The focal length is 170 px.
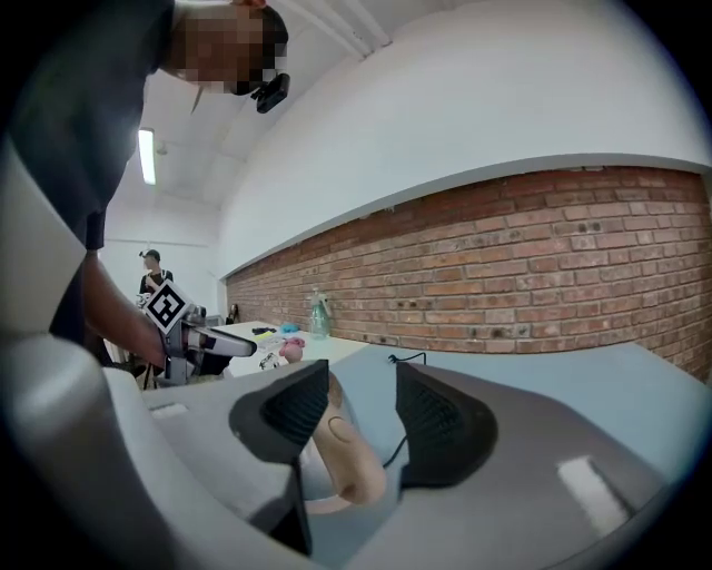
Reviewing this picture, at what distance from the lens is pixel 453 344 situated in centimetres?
59.6

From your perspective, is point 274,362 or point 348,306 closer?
point 274,362

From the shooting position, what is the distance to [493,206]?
49.8 cm

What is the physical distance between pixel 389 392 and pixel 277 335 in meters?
0.808

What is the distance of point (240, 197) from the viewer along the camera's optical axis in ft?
5.814

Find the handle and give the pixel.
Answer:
[344, 454]

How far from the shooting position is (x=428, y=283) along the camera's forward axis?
0.659 m

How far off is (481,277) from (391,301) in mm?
386

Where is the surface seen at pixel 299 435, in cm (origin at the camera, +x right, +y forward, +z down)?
(-3.1, 6.5, 7.7)

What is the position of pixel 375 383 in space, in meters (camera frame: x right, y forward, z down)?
(0.044, 0.466, 0.303)

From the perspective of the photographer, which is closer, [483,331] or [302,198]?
[483,331]

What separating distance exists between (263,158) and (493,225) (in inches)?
81.76

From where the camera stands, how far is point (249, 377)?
66mm

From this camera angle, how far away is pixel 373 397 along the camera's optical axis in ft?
1.304

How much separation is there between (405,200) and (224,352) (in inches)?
29.18

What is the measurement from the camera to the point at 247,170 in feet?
5.572

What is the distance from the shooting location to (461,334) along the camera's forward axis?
58.0cm

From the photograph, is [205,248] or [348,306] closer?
[348,306]
